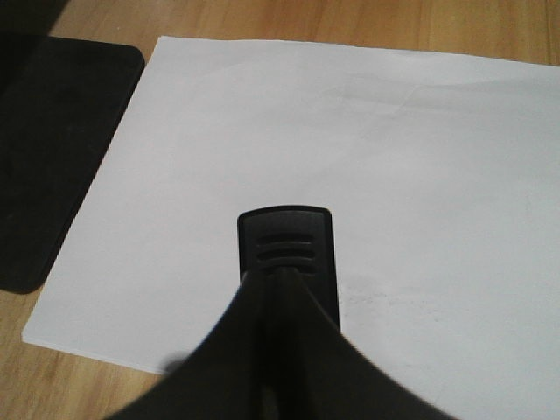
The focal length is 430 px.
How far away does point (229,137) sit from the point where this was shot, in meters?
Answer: approximately 0.272m
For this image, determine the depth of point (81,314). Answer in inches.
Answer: approximately 9.3in
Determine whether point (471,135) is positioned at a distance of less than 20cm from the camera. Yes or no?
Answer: no
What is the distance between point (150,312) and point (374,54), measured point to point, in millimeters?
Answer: approximately 213mm
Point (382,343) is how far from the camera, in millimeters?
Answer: approximately 203mm
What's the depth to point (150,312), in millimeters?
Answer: approximately 229mm
